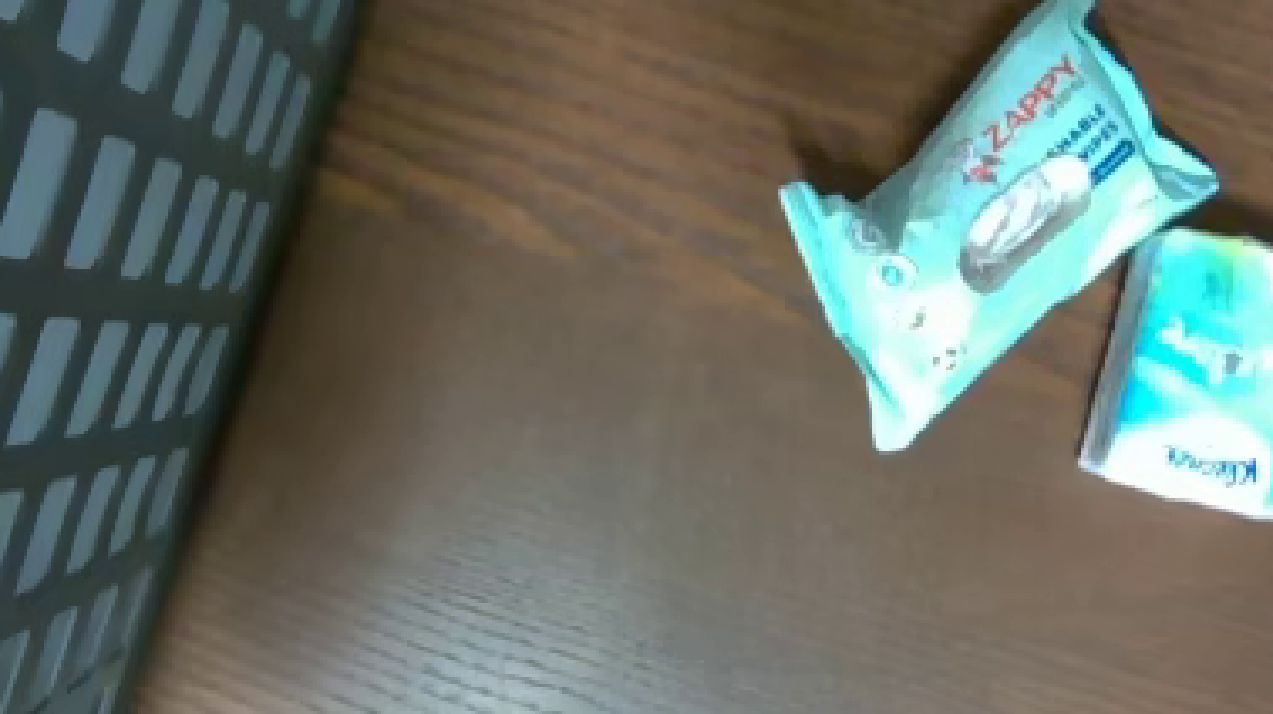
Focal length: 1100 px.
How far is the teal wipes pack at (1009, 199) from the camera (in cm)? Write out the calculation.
Physical span ≈ 10.3 cm
Opposite edges: (833, 326), (1145, 103)
Span in the image = √((1145 − 833)² + (326 − 103)²) = 384 px
Distance from the camera = focal length × physical span / span in the image = 1100 × 10.3 / 384 = 29.5 cm
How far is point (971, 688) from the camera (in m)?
0.34
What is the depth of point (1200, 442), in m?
0.30
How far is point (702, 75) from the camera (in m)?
0.34
